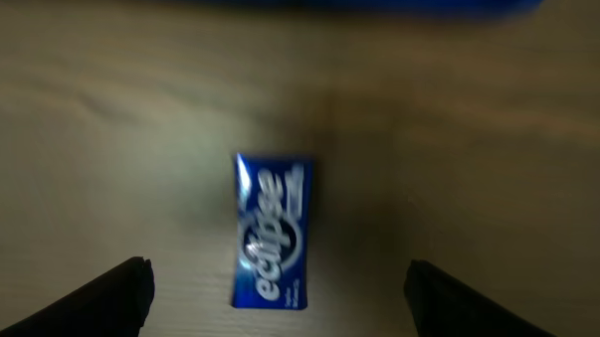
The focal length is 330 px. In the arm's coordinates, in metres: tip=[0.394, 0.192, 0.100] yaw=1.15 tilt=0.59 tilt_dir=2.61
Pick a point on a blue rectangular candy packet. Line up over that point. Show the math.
Blue rectangular candy packet: pixel (272, 178)
Going straight down, the gripper lands at: (287, 207)
Error right in the picture ≈ -0.009 m
Error up in the picture ≈ 0.018 m
Picture right, in the arm's axes = (cos(yaw), sin(yaw)) = (cos(1.15), sin(1.15)) = (0.408, 0.913)
Picture up, in the arm's axes = (-sin(yaw), cos(yaw)) = (-0.913, 0.408)
Move = error right × picture right + error up × picture up = -0.009 × (0.408, 0.913) + 0.018 × (-0.913, 0.408) = (-0.020, -0.001) m
Goal = tip + move = (0.394, 0.192) + (-0.020, -0.001) = (0.374, 0.191) m
Distance to move = √((-0.020)² + (-0.001)²) = 0.02002 m
Lined up to begin with (within 0.02 m)? 0.02002 ≥ 0.02, so no
